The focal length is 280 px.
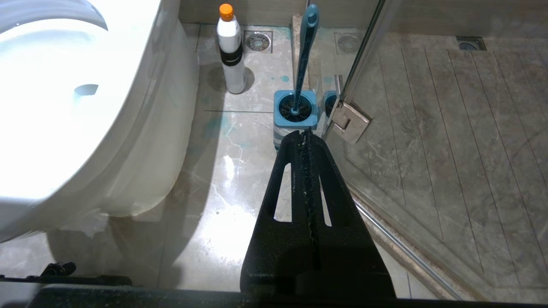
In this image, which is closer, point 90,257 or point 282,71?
point 90,257

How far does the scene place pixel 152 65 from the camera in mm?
423

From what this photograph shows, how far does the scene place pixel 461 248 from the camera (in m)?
0.65

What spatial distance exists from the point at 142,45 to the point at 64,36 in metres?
0.23

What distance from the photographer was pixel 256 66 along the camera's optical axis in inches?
34.70

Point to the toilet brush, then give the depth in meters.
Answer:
(304, 46), 0.445 meters

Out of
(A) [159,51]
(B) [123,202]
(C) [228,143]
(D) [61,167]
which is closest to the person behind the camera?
(D) [61,167]

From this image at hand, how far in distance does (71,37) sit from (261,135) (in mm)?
465

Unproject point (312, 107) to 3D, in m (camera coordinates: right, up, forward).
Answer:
(0.083, 0.105, 0.626)

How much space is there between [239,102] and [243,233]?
1.245 ft

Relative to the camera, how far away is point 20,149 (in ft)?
1.55

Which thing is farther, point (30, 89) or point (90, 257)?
point (90, 257)

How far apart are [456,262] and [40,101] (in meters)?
0.95

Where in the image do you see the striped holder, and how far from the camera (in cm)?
(295,111), 62.6 cm

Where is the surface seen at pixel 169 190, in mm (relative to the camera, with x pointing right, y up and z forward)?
(-278, -97, 717)

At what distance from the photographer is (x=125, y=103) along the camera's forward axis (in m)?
0.36

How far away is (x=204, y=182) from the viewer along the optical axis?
721 millimetres

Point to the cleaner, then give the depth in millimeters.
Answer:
[231, 51], 682 millimeters

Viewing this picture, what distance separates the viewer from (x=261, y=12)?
903 millimetres

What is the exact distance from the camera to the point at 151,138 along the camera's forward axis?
1.779ft
